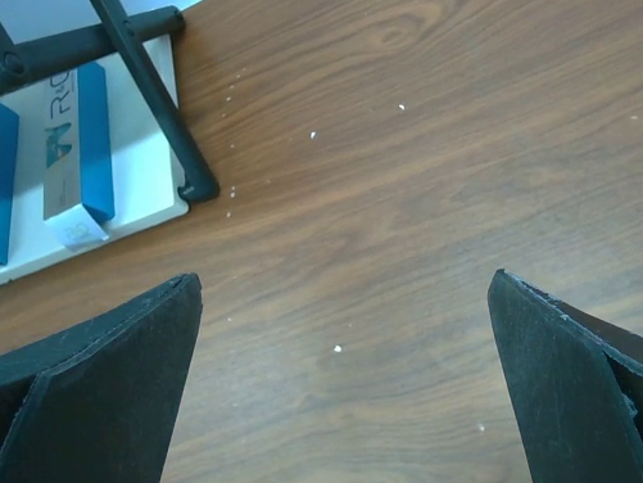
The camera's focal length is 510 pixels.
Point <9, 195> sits 21.9 in from the camera.
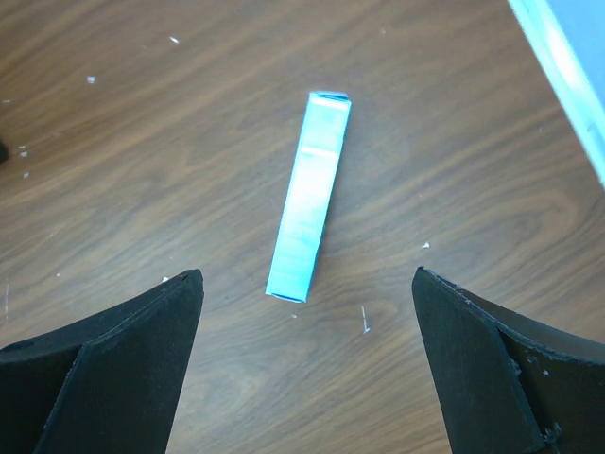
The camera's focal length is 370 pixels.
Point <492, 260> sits 12.2 in from the camera.
